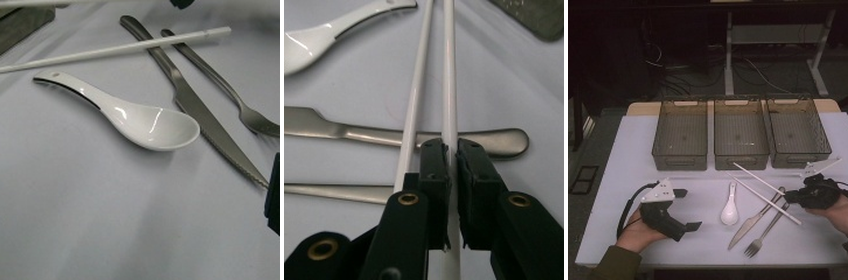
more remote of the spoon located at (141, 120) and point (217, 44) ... point (217, 44)
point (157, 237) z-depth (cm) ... 15.7
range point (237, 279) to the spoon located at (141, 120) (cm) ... 11.3
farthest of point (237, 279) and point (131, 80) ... point (131, 80)
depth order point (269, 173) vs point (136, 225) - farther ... point (269, 173)
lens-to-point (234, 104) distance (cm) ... 25.1
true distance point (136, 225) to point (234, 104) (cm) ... 14.6
